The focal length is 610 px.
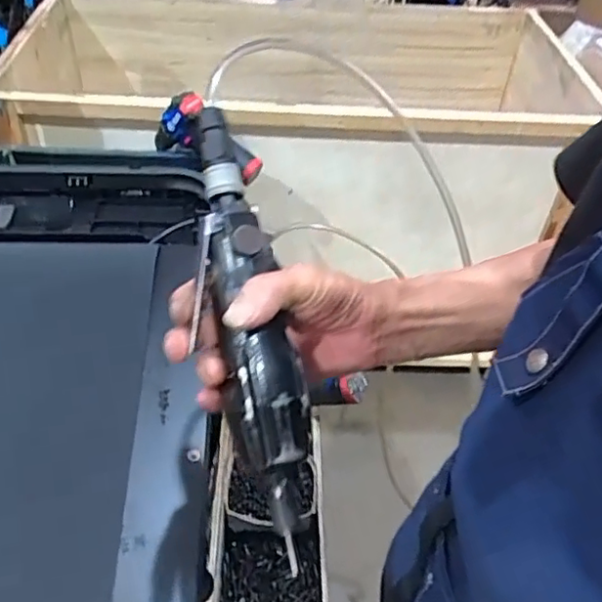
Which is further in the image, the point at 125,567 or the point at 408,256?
the point at 408,256

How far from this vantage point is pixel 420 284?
441 mm

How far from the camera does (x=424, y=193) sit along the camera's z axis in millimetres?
1356

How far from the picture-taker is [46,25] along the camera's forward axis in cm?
149.1

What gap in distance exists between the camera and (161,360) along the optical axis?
0.606 m

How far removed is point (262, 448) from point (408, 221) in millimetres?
1079

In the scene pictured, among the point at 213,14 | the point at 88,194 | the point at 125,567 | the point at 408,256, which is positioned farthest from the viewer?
the point at 213,14

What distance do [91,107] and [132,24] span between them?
601 millimetres

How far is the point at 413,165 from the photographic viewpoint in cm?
132.1

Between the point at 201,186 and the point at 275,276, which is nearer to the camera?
the point at 275,276

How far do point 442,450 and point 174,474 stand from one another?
1.284 meters

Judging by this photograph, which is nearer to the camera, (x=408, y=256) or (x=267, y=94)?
(x=408, y=256)

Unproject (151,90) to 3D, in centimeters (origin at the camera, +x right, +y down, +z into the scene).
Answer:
(-44.5, -63.0, 182.8)

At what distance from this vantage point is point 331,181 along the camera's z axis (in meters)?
1.305

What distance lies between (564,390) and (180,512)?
1.037 ft

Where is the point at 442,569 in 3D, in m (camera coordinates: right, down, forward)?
(0.105, 0.200, 0.455)

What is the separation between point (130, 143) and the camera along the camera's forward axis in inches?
48.24

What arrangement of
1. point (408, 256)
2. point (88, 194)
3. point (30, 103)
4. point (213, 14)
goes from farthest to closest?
point (213, 14)
point (408, 256)
point (30, 103)
point (88, 194)

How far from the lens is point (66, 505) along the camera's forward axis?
2.078ft

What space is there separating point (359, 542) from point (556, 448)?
1178 millimetres

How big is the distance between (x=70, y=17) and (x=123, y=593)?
1.498m

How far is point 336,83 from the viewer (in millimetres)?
1771

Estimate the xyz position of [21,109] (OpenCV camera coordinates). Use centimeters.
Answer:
(-53.4, -36.5, 116.7)
